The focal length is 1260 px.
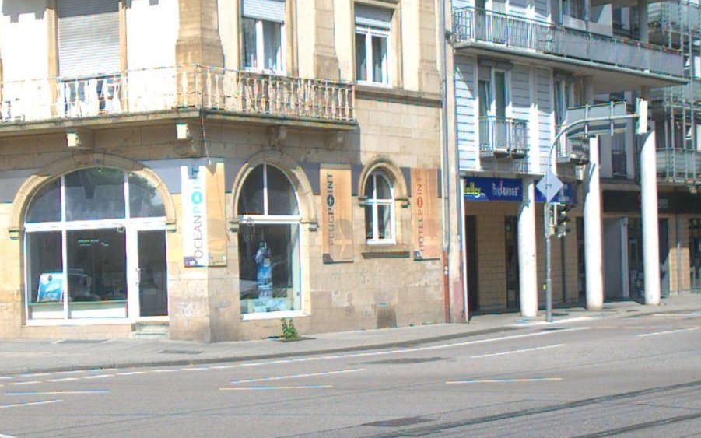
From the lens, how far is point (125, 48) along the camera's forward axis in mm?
27384

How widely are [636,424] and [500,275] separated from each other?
3116 cm

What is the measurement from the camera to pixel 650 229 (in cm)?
4292

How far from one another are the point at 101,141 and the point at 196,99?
2794 mm

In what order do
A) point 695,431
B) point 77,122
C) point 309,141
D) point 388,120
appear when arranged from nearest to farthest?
point 695,431 < point 77,122 < point 309,141 < point 388,120

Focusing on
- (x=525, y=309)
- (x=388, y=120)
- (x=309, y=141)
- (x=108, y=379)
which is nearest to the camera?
(x=108, y=379)

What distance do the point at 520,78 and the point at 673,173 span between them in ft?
48.3

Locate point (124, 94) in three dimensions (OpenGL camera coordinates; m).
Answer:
(-4.79, 2.52, -26.36)

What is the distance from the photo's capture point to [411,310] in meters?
31.9

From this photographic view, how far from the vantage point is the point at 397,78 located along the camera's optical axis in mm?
32071

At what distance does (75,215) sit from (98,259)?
5.84 m

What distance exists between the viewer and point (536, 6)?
37693 mm

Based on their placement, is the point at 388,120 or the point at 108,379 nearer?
the point at 108,379

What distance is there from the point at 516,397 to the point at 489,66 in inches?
883

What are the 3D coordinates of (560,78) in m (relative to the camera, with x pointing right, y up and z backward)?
(6.28, 4.02, -38.73)

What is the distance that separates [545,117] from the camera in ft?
124

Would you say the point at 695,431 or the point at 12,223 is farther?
the point at 12,223

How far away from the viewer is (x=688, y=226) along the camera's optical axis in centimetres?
5308

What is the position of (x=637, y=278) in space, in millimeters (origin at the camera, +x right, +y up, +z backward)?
(11167, -2215, -50489)

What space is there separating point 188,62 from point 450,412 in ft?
51.3

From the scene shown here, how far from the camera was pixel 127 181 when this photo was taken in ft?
90.0

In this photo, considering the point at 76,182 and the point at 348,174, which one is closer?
the point at 76,182

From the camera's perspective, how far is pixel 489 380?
16.5 meters
